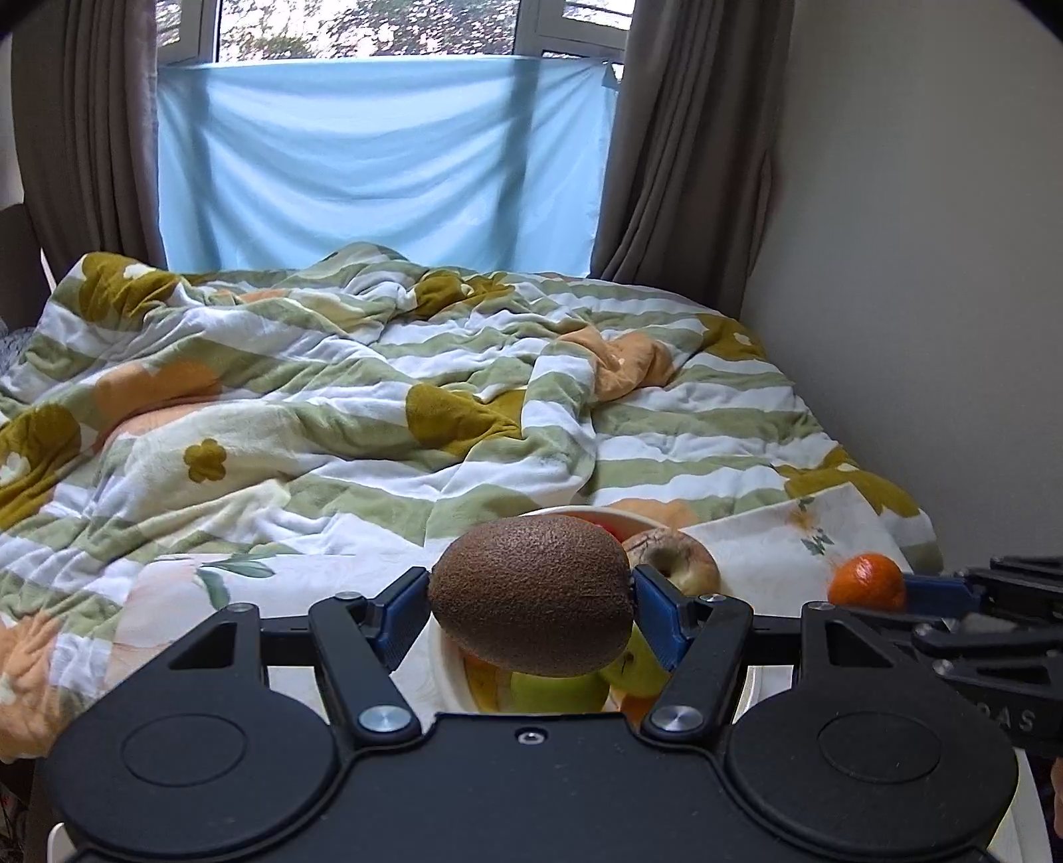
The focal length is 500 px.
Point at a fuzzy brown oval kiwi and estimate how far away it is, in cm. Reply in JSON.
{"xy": [530, 593], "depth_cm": 12.4}
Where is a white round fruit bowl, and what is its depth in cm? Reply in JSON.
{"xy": [444, 671], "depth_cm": 24.0}
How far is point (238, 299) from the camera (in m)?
0.795
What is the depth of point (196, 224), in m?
1.082
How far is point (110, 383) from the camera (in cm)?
58.0
